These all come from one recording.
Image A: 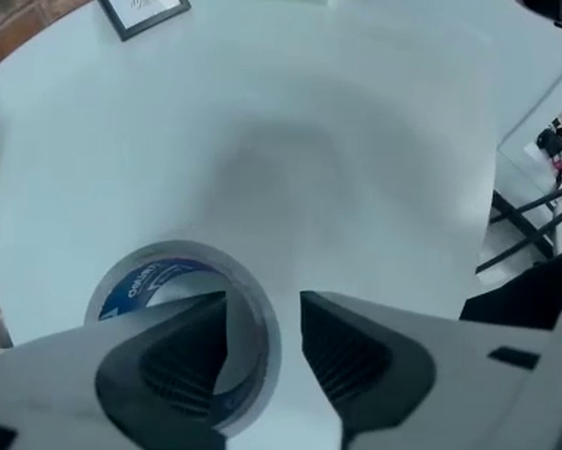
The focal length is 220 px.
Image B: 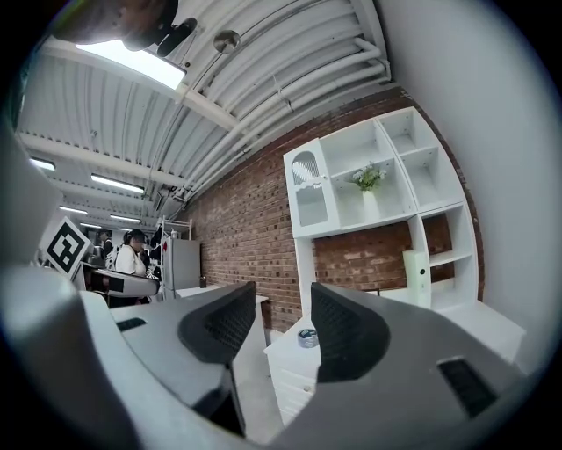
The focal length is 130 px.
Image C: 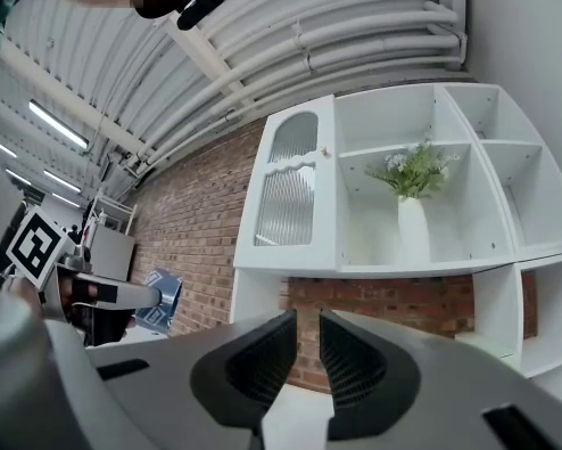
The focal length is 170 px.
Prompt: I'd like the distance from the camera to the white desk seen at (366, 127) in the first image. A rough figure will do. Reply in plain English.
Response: Seen from the camera, the white desk seen at (366, 127) in the first image lies at a depth of 21 centimeters.

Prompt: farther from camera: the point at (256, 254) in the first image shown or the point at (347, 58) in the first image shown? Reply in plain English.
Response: Of the point at (256, 254) in the first image shown and the point at (347, 58) in the first image shown, the one with the larger depth is the point at (347, 58) in the first image shown.

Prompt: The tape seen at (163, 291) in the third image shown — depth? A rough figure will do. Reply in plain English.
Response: The camera is separated from the tape seen at (163, 291) in the third image shown by 22 centimeters.

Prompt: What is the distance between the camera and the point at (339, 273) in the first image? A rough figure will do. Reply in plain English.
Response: From where the picture was taken, the point at (339, 273) in the first image is about 17 centimeters away.

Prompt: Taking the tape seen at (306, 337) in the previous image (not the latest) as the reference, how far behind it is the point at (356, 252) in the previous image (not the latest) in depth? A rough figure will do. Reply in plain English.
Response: The difference in camera distance, the point at (356, 252) in the previous image (not the latest) minus the tape seen at (306, 337) in the previous image (not the latest), is 44 centimeters.

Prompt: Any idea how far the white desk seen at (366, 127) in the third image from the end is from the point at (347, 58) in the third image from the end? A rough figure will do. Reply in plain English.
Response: In the real scene, the white desk seen at (366, 127) in the third image from the end and the point at (347, 58) in the third image from the end are separated by 13 centimeters, point to point.

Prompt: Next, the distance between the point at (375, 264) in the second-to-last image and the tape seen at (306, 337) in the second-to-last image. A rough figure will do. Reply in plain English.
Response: Measured point to point, the point at (375, 264) in the second-to-last image and the tape seen at (306, 337) in the second-to-last image are 69 centimeters apart.

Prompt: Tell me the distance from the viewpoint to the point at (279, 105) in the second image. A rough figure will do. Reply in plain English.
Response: Seen from the camera, the point at (279, 105) in the second image lies at a depth of 117 centimeters.

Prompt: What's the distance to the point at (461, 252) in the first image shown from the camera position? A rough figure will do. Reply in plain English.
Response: In camera coordinates, the point at (461, 252) in the first image shown has a depth of 18 centimeters.

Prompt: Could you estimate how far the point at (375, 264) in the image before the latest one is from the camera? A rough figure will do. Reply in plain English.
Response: Seen from the camera, the point at (375, 264) in the image before the latest one lies at a depth of 81 centimeters.

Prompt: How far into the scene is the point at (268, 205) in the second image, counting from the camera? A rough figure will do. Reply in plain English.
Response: Relative to the camera, the point at (268, 205) in the second image sits at a depth of 148 centimeters.

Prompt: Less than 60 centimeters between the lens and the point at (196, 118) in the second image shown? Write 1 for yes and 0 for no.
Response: 0

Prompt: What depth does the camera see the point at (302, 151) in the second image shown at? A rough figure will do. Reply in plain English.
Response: The camera is separated from the point at (302, 151) in the second image shown by 91 centimeters.

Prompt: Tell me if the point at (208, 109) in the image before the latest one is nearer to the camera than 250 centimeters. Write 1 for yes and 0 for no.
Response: 1

